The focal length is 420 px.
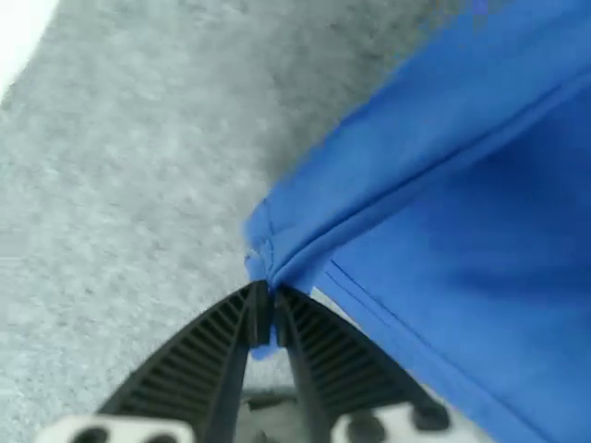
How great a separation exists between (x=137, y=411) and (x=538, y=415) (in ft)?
0.606

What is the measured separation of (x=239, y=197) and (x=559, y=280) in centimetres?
15.7

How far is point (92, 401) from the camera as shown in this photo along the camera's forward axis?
0.290 meters

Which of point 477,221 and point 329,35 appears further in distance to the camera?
point 329,35

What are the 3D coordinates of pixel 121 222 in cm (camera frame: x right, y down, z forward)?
(-10.7, 0.0, 25.9)

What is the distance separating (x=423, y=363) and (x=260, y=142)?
137 millimetres

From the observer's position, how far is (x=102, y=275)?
0.270 metres

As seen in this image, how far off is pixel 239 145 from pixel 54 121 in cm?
13.0

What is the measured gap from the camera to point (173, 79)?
23.5 centimetres

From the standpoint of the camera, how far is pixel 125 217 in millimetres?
258

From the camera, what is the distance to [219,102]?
0.747 feet

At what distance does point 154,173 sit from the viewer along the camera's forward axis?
0.810 ft

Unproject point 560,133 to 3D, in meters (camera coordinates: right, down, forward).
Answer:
(0.102, -0.034, 0.160)

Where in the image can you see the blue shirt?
(443,185)

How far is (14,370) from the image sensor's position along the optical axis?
1.021 feet

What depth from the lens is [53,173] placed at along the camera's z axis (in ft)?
0.890

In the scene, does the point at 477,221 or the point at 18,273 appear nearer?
the point at 477,221
